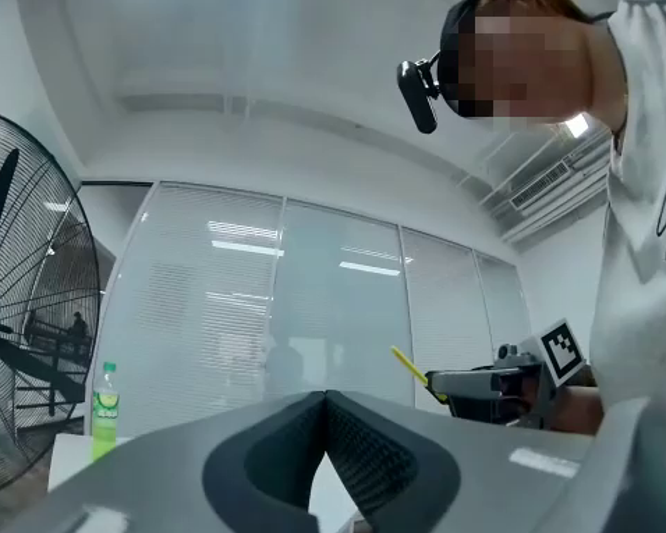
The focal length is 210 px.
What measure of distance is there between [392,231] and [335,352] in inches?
48.95

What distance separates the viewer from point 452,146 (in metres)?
2.21

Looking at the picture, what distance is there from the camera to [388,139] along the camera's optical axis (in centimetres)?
240.4

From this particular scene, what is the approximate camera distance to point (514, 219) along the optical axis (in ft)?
9.49

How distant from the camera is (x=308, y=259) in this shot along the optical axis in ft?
5.09

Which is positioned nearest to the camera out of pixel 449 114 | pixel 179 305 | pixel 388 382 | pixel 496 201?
pixel 179 305

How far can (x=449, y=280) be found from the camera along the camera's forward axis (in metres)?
1.97

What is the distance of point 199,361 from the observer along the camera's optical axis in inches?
41.17

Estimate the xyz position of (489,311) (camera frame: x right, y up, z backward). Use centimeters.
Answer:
(177.6, -46.8, -202.9)

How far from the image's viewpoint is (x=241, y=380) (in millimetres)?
1075

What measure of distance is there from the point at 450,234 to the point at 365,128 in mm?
1594

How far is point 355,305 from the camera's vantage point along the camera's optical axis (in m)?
1.51

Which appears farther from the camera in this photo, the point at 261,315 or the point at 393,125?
the point at 393,125

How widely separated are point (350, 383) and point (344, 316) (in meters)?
0.46

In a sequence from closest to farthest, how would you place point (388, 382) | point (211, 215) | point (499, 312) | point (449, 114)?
point (388, 382) → point (211, 215) → point (449, 114) → point (499, 312)

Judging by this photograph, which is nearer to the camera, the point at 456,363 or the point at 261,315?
the point at 261,315

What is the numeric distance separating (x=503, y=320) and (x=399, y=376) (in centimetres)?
170.9

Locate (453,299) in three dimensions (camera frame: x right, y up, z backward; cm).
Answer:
(118.4, -31.0, -188.5)

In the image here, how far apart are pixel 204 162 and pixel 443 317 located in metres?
2.58

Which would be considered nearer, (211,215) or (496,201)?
(211,215)

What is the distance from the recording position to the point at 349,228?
180.2cm

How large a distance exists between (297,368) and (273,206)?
1247 mm

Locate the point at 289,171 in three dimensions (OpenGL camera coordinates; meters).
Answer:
(-0.401, 0.886, -1.868)
